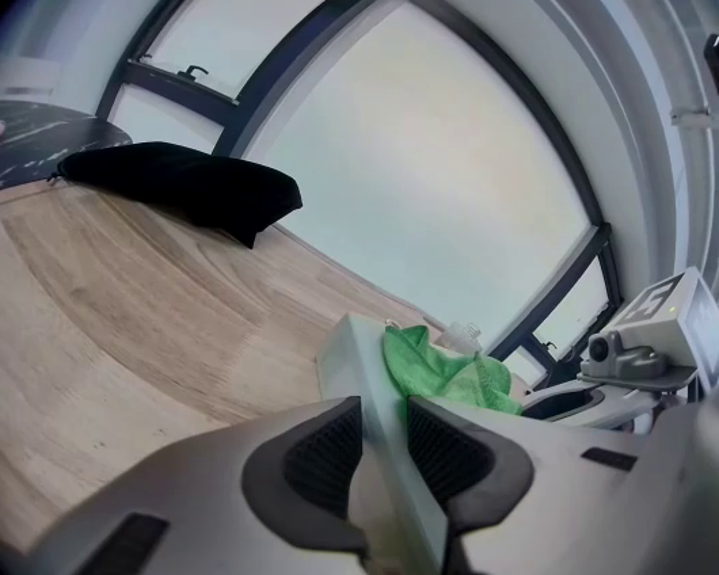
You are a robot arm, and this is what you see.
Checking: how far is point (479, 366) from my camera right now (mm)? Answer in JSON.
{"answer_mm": 108}
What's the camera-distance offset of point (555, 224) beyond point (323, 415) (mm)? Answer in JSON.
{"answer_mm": 673}
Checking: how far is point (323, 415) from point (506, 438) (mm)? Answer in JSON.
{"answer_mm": 72}
